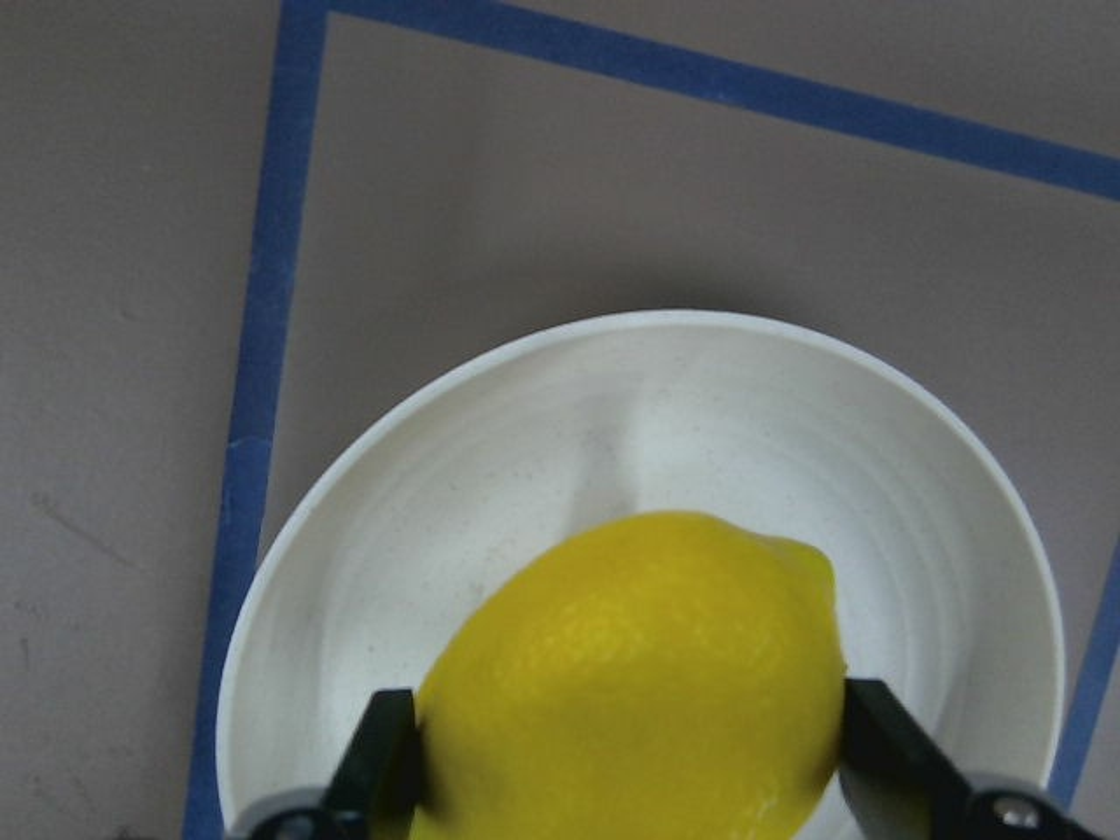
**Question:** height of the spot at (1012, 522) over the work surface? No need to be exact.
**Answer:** 0.03 m

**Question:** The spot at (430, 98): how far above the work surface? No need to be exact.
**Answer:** 0.00 m

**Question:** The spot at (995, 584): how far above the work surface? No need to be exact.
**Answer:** 0.02 m

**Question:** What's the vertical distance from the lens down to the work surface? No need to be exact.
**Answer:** 0.19 m

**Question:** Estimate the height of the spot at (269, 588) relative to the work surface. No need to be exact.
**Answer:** 0.03 m

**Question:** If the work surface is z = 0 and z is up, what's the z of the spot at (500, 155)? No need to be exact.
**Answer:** 0.00 m

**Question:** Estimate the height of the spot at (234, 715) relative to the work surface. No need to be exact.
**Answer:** 0.03 m

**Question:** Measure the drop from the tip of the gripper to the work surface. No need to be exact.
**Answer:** 0.05 m

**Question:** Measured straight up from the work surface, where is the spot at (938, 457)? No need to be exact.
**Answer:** 0.02 m

